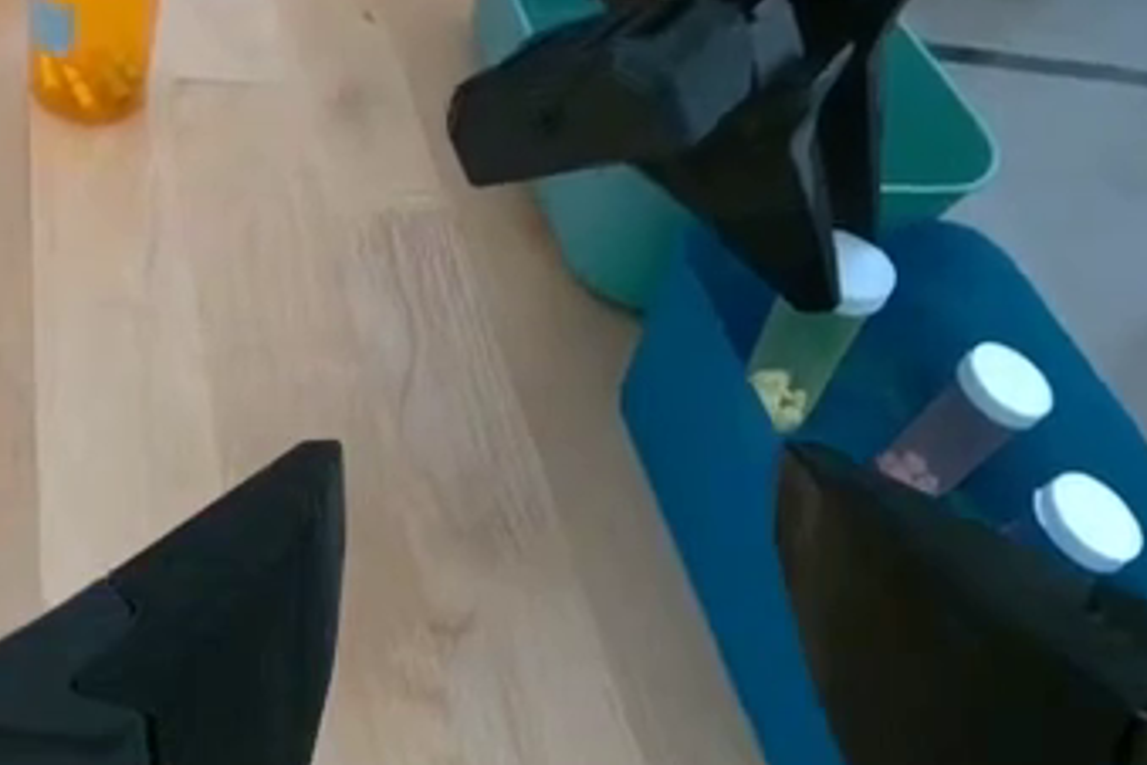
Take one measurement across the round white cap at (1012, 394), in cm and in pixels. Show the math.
Real size ≈ 2.5 cm
Endpoints: (970, 352), (1037, 419)
Size in the image = √((1037 − 970)² + (419 − 352)²) = 95 px
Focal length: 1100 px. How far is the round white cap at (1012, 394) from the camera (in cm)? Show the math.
Distance = focal length × real size / size in the image = 1100 × 2.5 / 95 = 28.9 cm
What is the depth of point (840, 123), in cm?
28.3
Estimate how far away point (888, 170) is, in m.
0.40
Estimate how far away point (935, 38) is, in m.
2.58
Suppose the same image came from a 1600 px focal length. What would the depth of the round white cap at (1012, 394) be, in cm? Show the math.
Distance = focal length × real size / size in the image = 1600 × 2.5 / 95 = 42.1 cm
